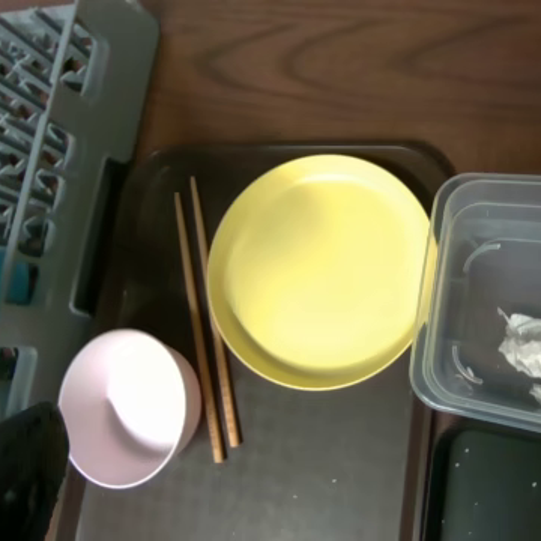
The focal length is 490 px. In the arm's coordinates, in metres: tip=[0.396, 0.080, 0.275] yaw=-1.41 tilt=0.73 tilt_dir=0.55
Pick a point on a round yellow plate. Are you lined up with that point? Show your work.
Round yellow plate: at (316, 257)
Going straight down, the gripper lands at: (425, 403)
Gap right in the picture ≈ -0.082 m
Gap up in the picture ≈ 0.115 m
Picture right, in the arm's axes = (cos(yaw), sin(yaw)) = (cos(-1.41), sin(-1.41)) = (0.160, -0.987)
Picture up, in the arm's axes = (-sin(yaw), cos(yaw)) = (0.987, 0.160)
Move = gap right × picture right + gap up × picture up = -0.082 × (0.160, -0.987) + 0.115 × (0.987, 0.160) = (0.100, 0.099) m
Target = tip + move = (0.396, 0.080) + (0.100, 0.099) = (0.496, 0.179) m
Distance to move = √(0.100² + 0.099²) = 0.141 m
Lined up (within 0.02 m)? 0.141 ≥ 0.02, so no
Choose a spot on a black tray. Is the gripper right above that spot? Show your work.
Black tray: at (310, 481)
Going straight down, the gripper lands at: (425, 403)
Gap right in the picture ≈ -0.087 m
Gap up in the picture ≈ -0.058 m
Picture right, in the arm's axes = (cos(yaw), sin(yaw)) = (cos(-1.41), sin(-1.41)) = (0.160, -0.987)
Picture up, in the arm's axes = (-sin(yaw), cos(yaw)) = (0.987, 0.160)
Move = gap right × picture right + gap up × picture up = -0.087 × (0.160, -0.987) + (-0.058) × (0.987, 0.160) = (-0.071, 0.077) m
Target = tip + move = (0.396, 0.080) + (-0.071, 0.077) = (0.325, 0.157) m
Distance to move = √((-0.071)² + 0.077²) = 0.105 m
Lined up (within 0.02 m)? 0.105 ≥ 0.02, so no
